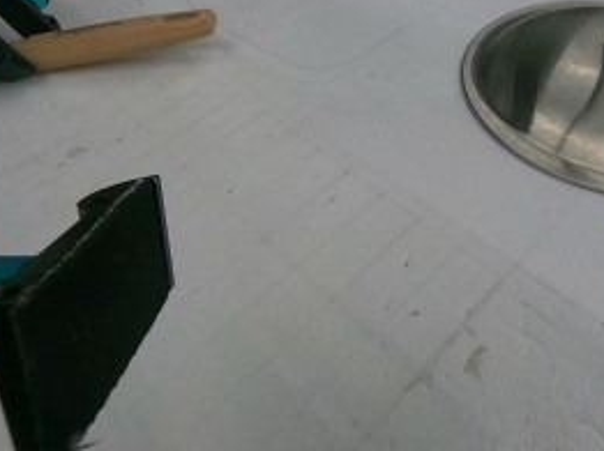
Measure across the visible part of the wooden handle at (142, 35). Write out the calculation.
Actual size ≈ 10.6 cm
Endpoints: (24, 56), (214, 23)
Apparent size = √((214 − 24)² + (56 − 23)²) = 193 px
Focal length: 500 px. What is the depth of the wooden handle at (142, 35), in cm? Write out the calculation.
Depth = focal length × actual size ÷ apparent size = 500 × 10.6 ÷ 193 = 27.5 cm
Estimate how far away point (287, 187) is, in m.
0.216
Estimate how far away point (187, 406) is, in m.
0.159
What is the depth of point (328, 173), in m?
0.220
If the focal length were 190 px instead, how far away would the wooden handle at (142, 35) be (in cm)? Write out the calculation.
Depth = focal length × actual size ÷ apparent size = 190 × 10.6 ÷ 193 = 10.4 cm
